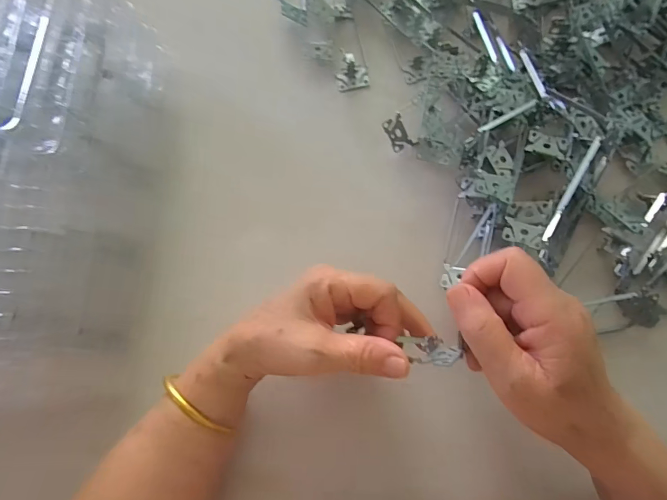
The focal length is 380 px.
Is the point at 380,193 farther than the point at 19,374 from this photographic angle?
Yes

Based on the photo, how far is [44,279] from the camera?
0.27 metres

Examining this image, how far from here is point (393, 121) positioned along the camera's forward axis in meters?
0.36

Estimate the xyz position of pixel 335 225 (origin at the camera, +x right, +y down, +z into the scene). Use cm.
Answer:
(0.3, -2.7, 40.1)

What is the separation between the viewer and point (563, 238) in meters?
0.33

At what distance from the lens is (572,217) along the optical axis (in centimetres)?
33.3

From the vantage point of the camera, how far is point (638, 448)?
8.40 inches

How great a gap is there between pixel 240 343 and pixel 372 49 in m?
0.33

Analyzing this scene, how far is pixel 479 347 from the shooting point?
0.22m

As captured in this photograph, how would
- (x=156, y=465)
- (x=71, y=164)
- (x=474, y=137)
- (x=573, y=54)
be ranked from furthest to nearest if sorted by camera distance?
(x=573, y=54)
(x=474, y=137)
(x=71, y=164)
(x=156, y=465)

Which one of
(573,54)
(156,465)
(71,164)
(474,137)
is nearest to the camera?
(156,465)

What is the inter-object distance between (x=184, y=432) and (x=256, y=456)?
87mm

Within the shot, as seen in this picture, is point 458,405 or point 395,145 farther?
point 395,145

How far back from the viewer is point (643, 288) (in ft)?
1.03

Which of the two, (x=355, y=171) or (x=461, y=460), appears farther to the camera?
(x=355, y=171)

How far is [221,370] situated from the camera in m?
0.27

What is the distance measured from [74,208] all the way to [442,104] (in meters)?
0.33

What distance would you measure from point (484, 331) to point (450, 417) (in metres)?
0.15

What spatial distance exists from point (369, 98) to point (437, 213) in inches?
5.55

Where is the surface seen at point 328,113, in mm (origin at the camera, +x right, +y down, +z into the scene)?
(-3, -142, 393)

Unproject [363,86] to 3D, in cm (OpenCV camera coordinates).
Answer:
(3.3, -17.2, 39.5)

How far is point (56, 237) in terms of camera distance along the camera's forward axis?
0.918ft

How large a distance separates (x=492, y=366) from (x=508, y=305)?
4.3 centimetres
